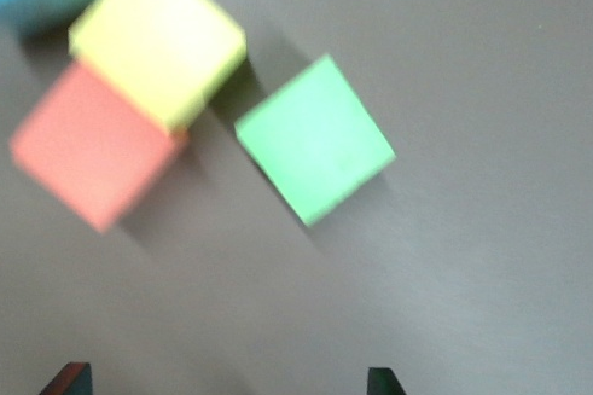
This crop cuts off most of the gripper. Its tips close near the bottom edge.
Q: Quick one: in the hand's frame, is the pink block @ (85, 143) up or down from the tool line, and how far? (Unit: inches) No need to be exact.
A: up 4
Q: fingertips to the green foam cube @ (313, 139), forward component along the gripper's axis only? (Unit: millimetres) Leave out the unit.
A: 81
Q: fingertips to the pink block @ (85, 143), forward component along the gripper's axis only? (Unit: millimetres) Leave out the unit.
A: 80
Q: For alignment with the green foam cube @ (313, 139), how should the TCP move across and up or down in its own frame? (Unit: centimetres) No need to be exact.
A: right 4, up 9
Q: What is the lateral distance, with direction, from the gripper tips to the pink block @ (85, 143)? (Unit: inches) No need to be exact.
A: left 3
